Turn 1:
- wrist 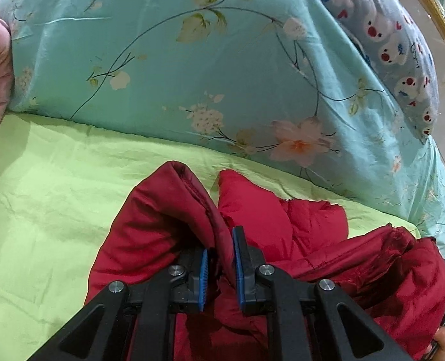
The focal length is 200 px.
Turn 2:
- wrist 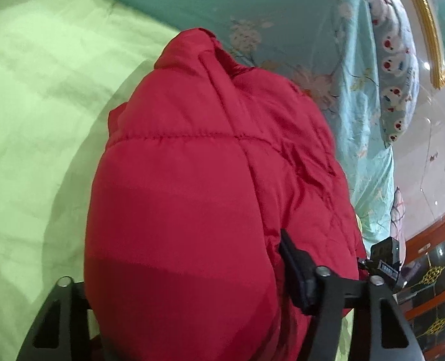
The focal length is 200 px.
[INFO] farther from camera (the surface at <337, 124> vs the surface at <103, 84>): The surface at <337, 124>
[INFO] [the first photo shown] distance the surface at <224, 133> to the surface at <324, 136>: 15.8 centimetres
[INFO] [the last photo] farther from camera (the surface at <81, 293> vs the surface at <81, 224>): The surface at <81, 224>
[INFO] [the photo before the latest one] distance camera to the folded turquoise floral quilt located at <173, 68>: 21.1 centimetres
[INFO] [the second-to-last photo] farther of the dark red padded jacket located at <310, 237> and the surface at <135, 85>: The dark red padded jacket located at <310, 237>
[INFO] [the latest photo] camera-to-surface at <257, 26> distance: 21.6 centimetres
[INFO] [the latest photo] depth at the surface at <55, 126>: 10.1 centimetres
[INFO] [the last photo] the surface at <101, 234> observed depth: 6.3 centimetres
